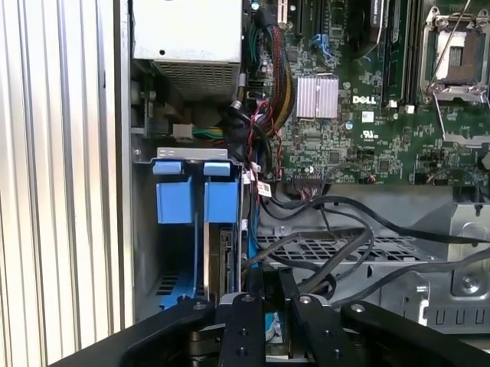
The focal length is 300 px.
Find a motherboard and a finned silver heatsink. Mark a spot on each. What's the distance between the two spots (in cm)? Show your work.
Motherboard: at (388, 108), depth ≈ 33.4 cm
Finned silver heatsink: at (317, 95), depth ≈ 32.1 cm
Offset in the image plane ≈ 8.3 cm
Depth offset = 33.4 - 32.1 = 1.3 cm
Distance = √(offset in the image plane² + depth offset²) = √(8.3² + 1.3²) = 8.4 cm
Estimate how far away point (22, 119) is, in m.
0.324
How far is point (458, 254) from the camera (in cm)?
26.8
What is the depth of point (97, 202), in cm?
33.9
